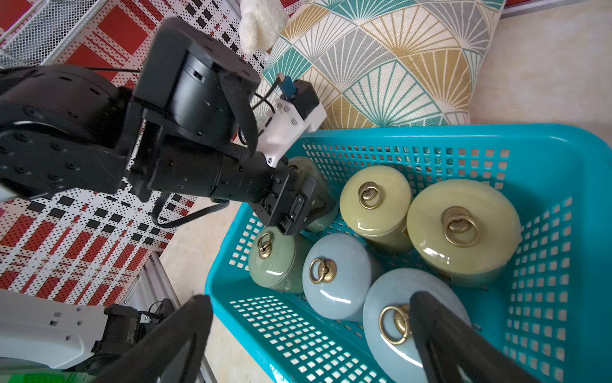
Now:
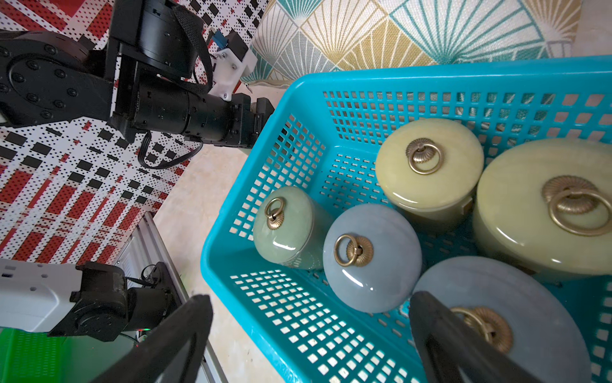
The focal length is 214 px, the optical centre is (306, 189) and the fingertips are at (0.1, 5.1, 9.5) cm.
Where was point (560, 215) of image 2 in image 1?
[450, 234]
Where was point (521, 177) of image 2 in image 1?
[429, 208]
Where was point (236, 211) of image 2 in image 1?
[234, 245]
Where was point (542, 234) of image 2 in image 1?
[442, 248]
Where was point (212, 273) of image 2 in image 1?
[214, 299]
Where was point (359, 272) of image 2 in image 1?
[327, 287]
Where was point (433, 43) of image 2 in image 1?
[372, 113]
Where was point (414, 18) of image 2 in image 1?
[358, 96]
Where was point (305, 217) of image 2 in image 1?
[289, 247]
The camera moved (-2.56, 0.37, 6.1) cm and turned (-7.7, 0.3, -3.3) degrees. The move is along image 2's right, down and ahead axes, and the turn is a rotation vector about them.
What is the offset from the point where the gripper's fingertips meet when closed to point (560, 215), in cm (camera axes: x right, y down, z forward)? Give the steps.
In image 1: (450, 234)
Lens distortion: small
Without the rotation = (450, 234) rotated by (7.7, -0.3, 3.3) degrees = (443, 212)
Disparity in x = 443 - 560 = -117 px
Pixels from centre = 443 - 306 = 137 px
Depth = (focal length * move right - pixels from centre * move ahead) / disparity = (214 * (-2.56) - 137 * 6.1) / (-117) = (-547.84 - 835.7) / (-117) = -1383.54 / (-117) = 11.8 cm
Right of the camera ~ 14.1 cm
Down from the camera ~ 1.3 cm
From the fingertips = (right, down, depth) - fingertips = (14.1, 1.3, 11.8) - (0.1, 5.1, 9.5) = (14.0, -3.8, 2.3) cm
Would closing now pinch that exact spot? no
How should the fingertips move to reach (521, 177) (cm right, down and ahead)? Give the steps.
In image 1: (429, 208)
Lens distortion: small
Without the rotation = (429, 208) rotated by (7.7, -0.3, 3.3) degrees = (426, 186)
Disparity in x = 426 - 521 = -95 px
Pixels from centre = 426 - 306 = 120 px
Depth = (focal length * move right - pixels from centre * move ahead) / disparity = (214 * (-2.56) - 120 * 6.1) / (-95) = (-547.84 - 732) / (-95) = -1279.84 / (-95) = 13.5 cm
Right of the camera = (x - centre x) * depth / focal length = (521 - 306) * 13.5 / 214 = 13.6 cm
Down from the camera = (y - centre y) * depth / focal length = (177 - 189) * 13.5 / 214 = -0.8 cm
From the fingertips = (right, down, depth) - fingertips = (13.6, -0.8, 13.5) - (0.1, 5.1, 9.5) = (13.5, -5.9, 4.0) cm
Would closing now pinch that exact spot? no
